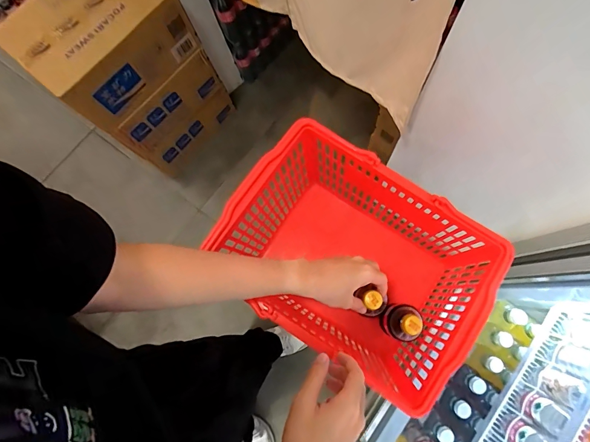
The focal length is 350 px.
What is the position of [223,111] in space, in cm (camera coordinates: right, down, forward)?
(-28.7, -45.3, 150.1)

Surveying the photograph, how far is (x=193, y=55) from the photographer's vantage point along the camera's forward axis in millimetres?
1158

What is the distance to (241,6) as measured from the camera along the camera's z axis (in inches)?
48.24

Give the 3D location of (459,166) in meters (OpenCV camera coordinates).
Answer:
(0.385, -0.128, 0.790)

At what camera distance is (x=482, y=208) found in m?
0.837

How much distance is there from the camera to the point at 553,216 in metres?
0.708

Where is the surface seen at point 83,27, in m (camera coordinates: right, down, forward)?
(-0.529, -0.489, 0.957)

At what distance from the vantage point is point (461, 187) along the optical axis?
0.829 m

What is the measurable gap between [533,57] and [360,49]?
0.322 meters

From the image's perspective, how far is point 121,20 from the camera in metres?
0.950

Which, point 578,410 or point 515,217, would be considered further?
point 515,217

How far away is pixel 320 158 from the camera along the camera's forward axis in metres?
0.651

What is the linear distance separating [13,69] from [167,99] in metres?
1.039

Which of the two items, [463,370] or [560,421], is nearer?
[560,421]

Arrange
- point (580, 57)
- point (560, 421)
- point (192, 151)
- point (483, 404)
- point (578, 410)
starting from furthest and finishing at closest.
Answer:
point (192, 151) > point (483, 404) > point (560, 421) > point (578, 410) > point (580, 57)

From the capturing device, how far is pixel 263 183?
55.7 cm

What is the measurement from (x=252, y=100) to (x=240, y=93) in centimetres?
5.7

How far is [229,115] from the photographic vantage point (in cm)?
161.8

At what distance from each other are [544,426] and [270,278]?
2.491 feet

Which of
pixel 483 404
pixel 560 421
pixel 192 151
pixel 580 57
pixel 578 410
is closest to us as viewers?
pixel 580 57

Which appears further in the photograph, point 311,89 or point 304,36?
point 311,89

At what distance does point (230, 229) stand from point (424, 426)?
0.876 m

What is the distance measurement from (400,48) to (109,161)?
147.0cm
